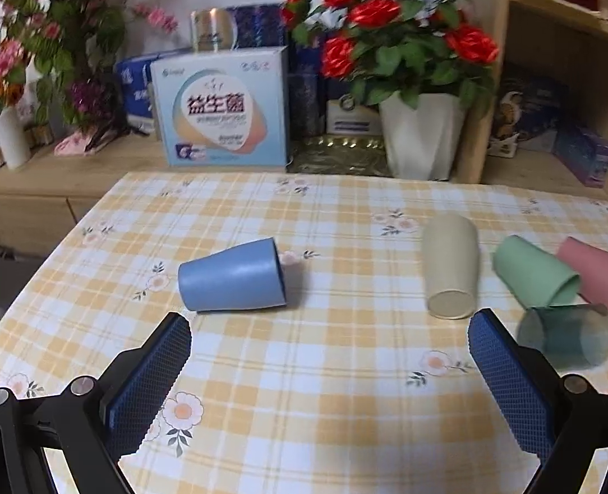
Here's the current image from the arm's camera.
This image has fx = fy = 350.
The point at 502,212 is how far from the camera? Approximately 50.2 cm.
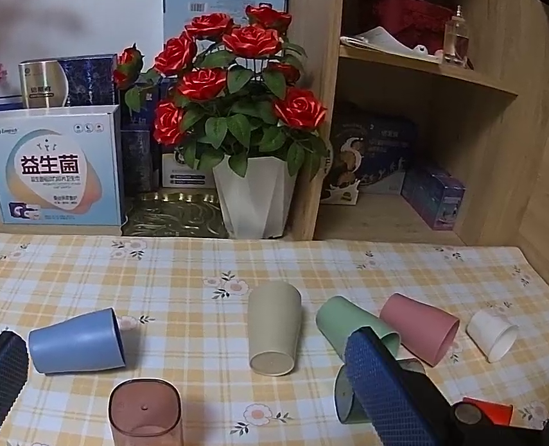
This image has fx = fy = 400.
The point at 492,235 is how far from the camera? Approximately 81.5 cm.
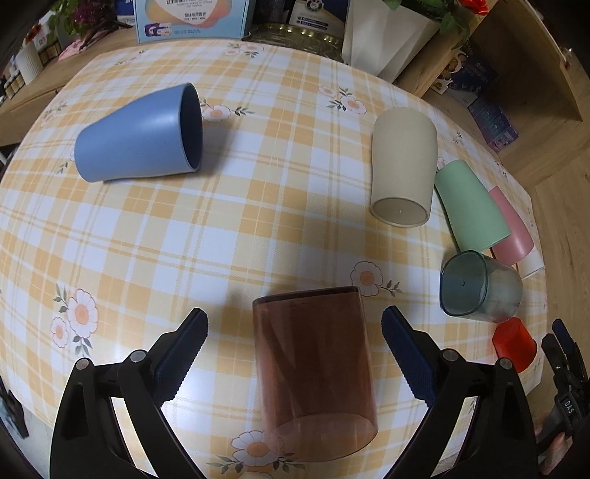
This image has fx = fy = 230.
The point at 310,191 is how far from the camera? Approximately 19.3 cm.
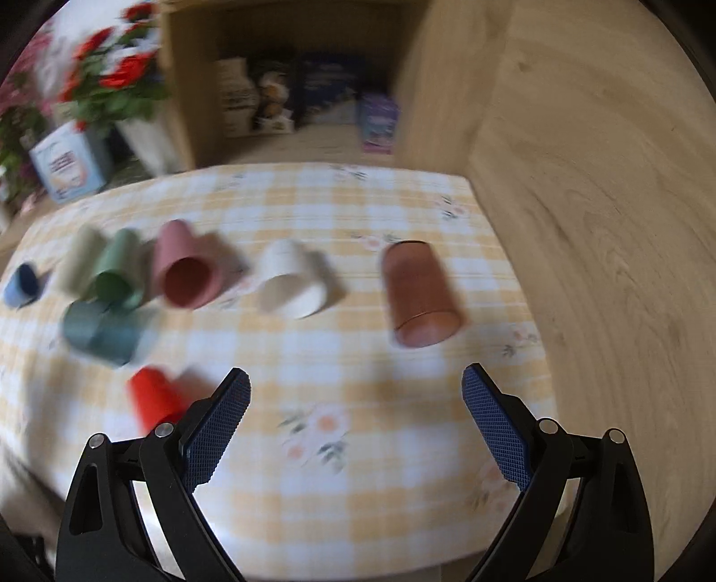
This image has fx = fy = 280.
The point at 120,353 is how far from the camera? Approximately 21.5 cm.
